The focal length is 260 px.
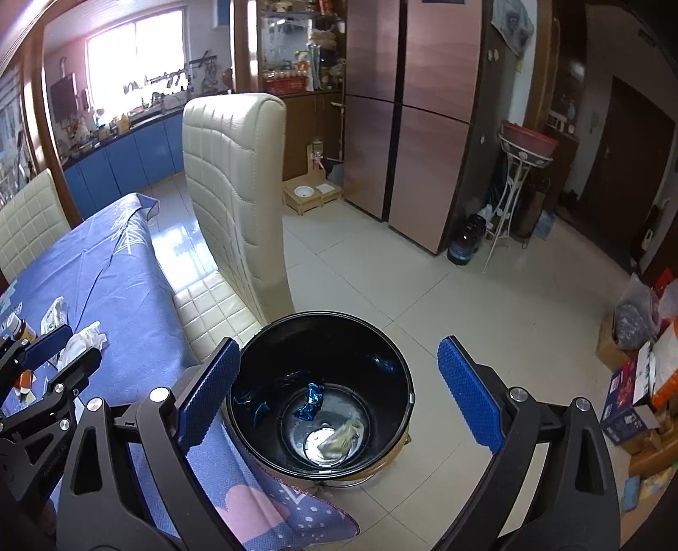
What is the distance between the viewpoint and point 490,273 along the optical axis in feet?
4.537

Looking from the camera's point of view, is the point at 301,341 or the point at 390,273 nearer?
the point at 301,341

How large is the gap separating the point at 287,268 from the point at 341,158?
1000 millimetres

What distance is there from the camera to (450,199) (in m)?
1.184

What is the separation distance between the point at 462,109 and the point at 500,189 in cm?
76.8

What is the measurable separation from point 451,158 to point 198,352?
1.244 meters

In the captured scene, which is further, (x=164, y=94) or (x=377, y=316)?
(x=164, y=94)

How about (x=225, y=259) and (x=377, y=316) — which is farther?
(x=377, y=316)

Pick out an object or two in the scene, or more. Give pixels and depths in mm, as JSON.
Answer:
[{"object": "copper-pink fridge", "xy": [415, 119], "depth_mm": 1090}, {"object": "black round trash bin", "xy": [263, 352], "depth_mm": 348}, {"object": "yellow snack wrapper", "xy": [345, 435], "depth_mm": 410}]

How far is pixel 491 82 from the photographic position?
2.685ft

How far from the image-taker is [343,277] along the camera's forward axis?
1.350 meters

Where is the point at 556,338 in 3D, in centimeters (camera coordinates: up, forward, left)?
(-36.5, 103.0, -119.6)

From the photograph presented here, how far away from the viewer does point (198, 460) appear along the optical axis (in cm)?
15.4

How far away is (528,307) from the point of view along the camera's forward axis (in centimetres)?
118.9

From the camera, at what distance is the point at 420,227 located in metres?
1.435

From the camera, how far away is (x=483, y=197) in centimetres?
147.6

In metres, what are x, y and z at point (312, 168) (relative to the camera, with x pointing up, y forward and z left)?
(0.774, 1.831, 0.194)

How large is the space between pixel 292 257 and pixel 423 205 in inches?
30.89
